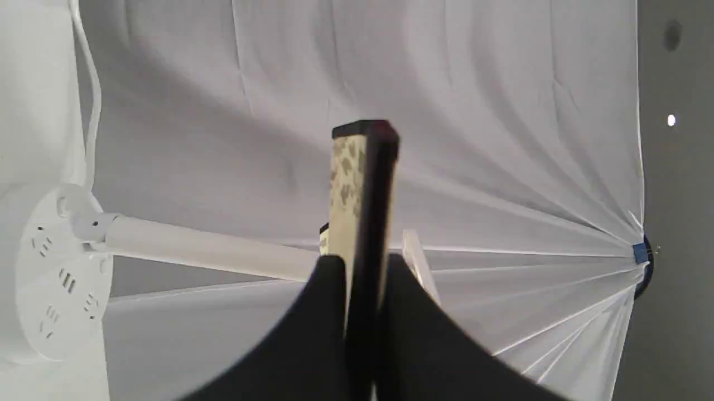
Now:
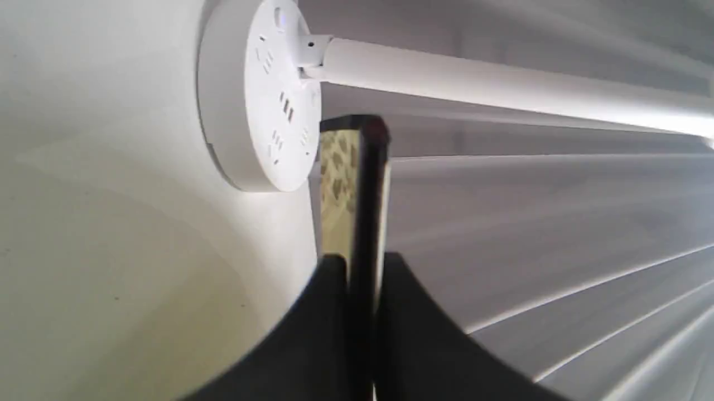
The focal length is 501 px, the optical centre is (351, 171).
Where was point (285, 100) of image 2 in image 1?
[66, 274]
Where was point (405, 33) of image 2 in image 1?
[242, 168]
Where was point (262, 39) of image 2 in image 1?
[40, 228]
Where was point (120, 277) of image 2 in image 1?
out of view
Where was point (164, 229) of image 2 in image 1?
out of view
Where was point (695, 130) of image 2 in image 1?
hidden
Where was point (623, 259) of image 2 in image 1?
hidden
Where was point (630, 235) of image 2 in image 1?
hidden
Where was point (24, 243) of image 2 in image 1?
out of view
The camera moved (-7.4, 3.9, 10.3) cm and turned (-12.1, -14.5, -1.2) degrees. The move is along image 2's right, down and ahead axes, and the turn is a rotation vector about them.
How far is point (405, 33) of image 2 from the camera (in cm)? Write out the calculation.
Same point in image 1: (242, 168)
Lens distortion: small
Without the rotation = (242, 168) rotated by (12.1, 14.5, 1.2) degrees = (371, 60)
Parallax in x = 371 - 405 = -34 px
Pixels from centre = 371 - 351 = 20 px
Depth = (focal length · move right - pixels from centre · move ahead) / parallax = (501 · (-7.4) - 20 · 10.3) / (-34) = (-3707.4 - 206) / (-34) = -3913.4 / (-34) = 115.1 cm
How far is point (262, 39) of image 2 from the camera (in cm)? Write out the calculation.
Same point in image 1: (40, 228)
Lens distortion: small
Without the rotation = (40, 228) rotated by (12.1, 14.5, 1.2) degrees = (195, 116)
Parallax in y = 116 - 39 = 77 px
Pixels from centre = 116 - 171 = -55 px
Depth = (focal length · move down - pixels from centre · move ahead) / parallax = (501 · 3.9 - (-55) · 10.3) / 77 = (1953.9 - (-566.5)) / 77 = 2520.4 / 77 = 32.7 cm
